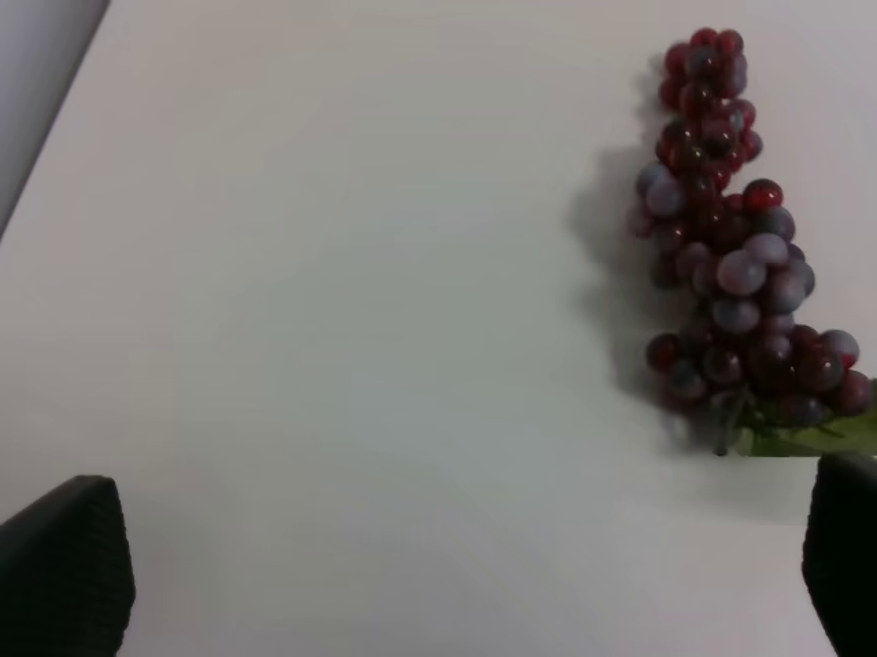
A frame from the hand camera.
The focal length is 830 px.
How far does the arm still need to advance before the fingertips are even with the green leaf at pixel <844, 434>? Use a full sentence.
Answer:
In the gripper's forward direction, the gap from the tips to the green leaf at pixel <844, 434> measures 193 mm.
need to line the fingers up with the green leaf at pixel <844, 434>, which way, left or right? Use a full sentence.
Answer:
The green leaf at pixel <844, 434> lies to the gripper's right.
